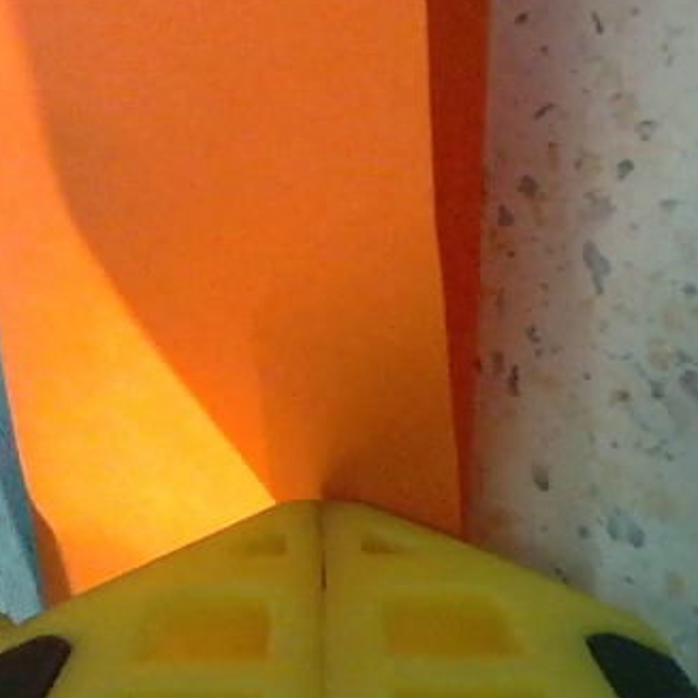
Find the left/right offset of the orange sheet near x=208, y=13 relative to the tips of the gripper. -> left by 1.3 centimeters
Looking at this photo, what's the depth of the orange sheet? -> 9.1 centimeters
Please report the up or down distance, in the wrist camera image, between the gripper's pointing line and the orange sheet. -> up by 5.4 centimeters
